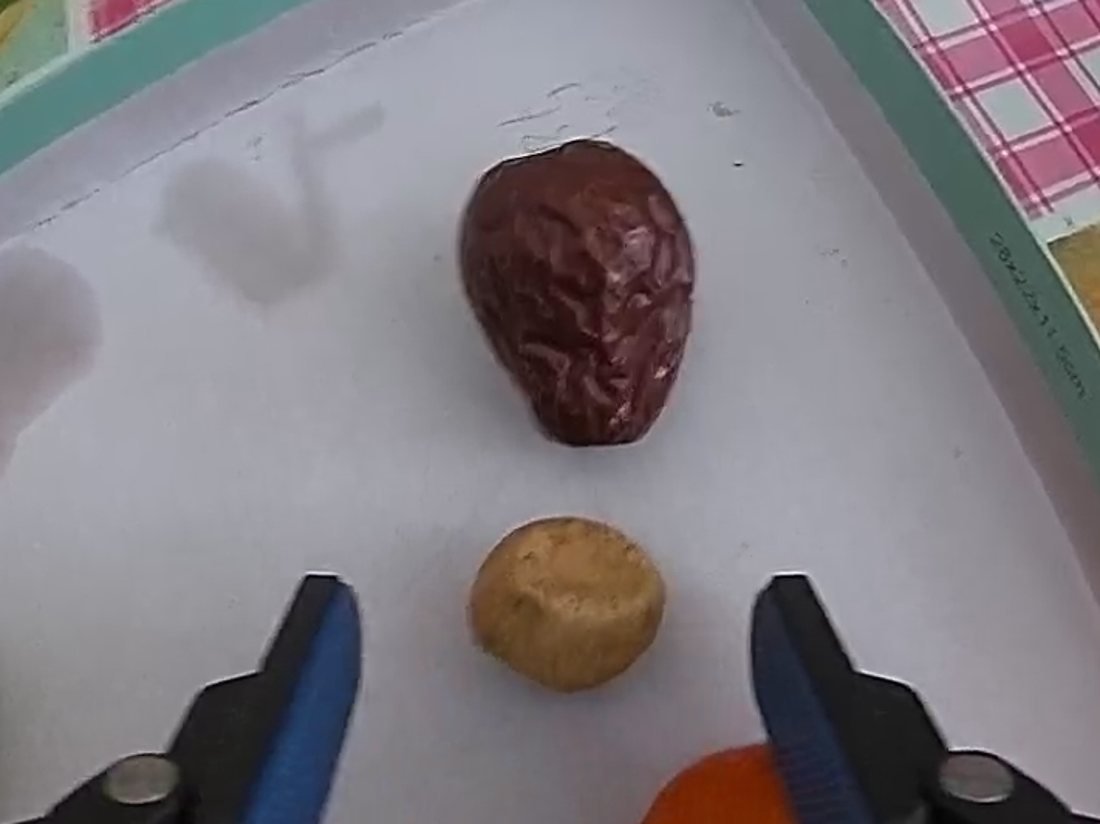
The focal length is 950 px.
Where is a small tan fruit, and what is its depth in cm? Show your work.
Position in the image: (567, 600)
Edge pixels: (491, 550), (646, 653)
Apparent size = sqrt((646 - 491)**2 + (653 - 550)**2) = 186 px
Physical size ~ 2.5 cm
Distance from the camera = focal length * physical size / apparent size = 950 * 2.5 / 186 = 12.8 cm
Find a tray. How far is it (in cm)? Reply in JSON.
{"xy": [877, 36], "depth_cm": 13.6}
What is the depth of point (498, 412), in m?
0.153
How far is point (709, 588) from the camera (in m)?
0.138
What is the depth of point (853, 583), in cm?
13.5
